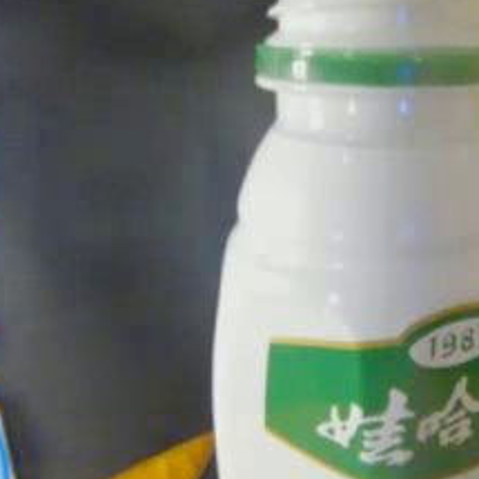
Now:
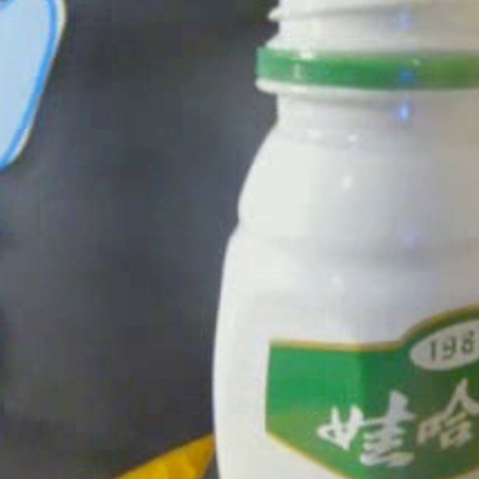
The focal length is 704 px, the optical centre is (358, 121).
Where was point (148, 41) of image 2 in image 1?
[63, 99]
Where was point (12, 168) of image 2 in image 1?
out of view
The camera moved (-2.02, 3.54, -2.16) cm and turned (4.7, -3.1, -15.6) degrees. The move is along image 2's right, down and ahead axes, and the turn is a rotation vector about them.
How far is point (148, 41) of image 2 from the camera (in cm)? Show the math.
Match in image 1: (63, 99)
Lens distortion: too large to triangulate
Depth ~ 48.1 cm
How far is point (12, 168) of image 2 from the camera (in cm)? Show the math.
Match in image 1: out of view, so can't triangulate
Depth ~ 45.0 cm
